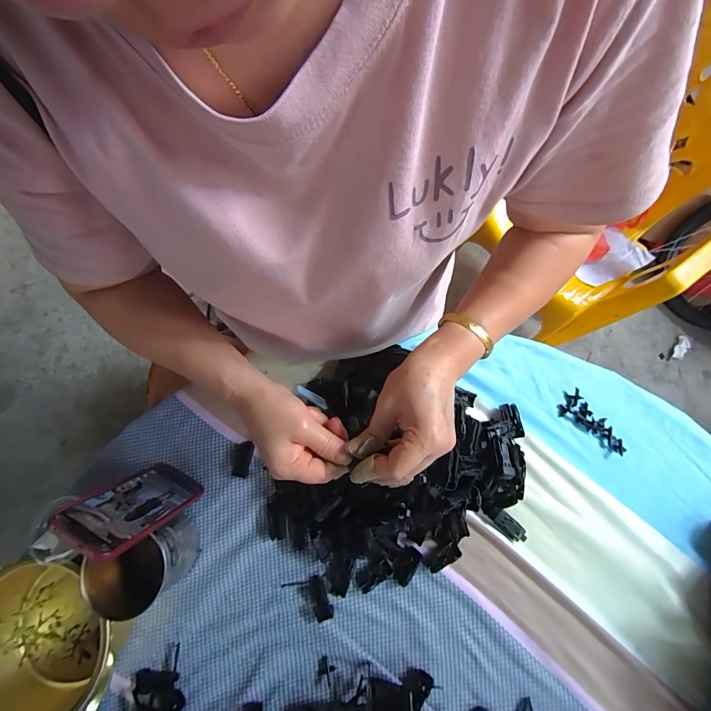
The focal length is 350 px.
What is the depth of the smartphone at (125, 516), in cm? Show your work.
Edge pixels: (67, 543), (195, 479)
Actual size across the line of sight ~ 16.4 cm
Size in pixels = sqrt((195 - 67)**2 + (543 - 479)**2) = 143 px
Depth = focal length * actual size / size in pixels = 350 * 16.4 / 143 = 40.1 cm
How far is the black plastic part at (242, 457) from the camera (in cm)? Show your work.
Edge pixels: (245, 441), (239, 478)
Actual size across the line of sight ~ 5.2 cm
Size in pixels = sqrt((245 - 239)**2 + (478 - 441)**2) = 37 px
Depth = focal length * actual size / size in pixels = 350 * 5.2 / 37 = 49.2 cm
